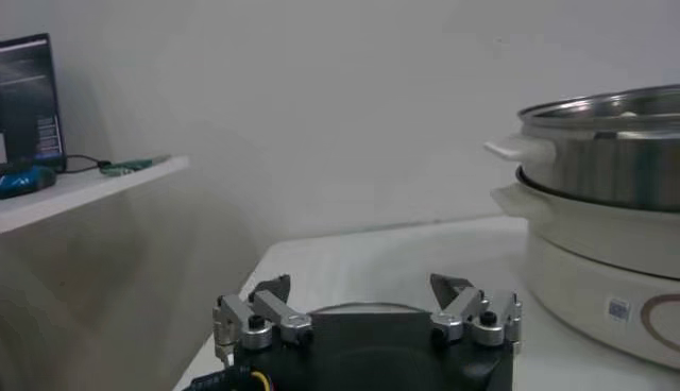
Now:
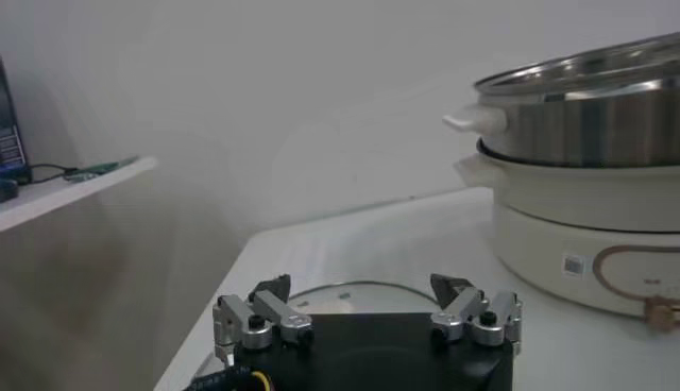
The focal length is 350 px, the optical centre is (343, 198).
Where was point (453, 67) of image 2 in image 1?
[490, 94]
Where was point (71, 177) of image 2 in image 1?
[108, 171]
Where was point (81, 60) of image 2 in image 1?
[126, 59]
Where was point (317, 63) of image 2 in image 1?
[353, 79]
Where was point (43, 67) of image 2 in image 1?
[90, 63]
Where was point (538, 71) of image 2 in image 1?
[584, 105]
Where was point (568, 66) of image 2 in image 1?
[616, 102]
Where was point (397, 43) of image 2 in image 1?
[436, 66]
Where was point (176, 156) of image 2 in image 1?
[206, 159]
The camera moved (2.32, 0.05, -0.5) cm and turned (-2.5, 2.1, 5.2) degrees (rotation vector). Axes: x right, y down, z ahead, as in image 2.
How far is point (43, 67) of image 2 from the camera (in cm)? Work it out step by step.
Match in image 1: (90, 63)
Lens distortion: small
With the camera's turn undone = (90, 63) rotated by (2.5, -2.1, -5.2) degrees = (53, 66)
Parallax in x = 53 - 43 = 10 px
Pixels from centre = 53 - 343 = -290 px
Depth = (focal length * move right - pixels from centre * move ahead) / parallax = (350 * 2.32 - (-290) * (-0.5)) / 10 = (812 - 145) / 10 = 667 / 10 = 66.7 cm
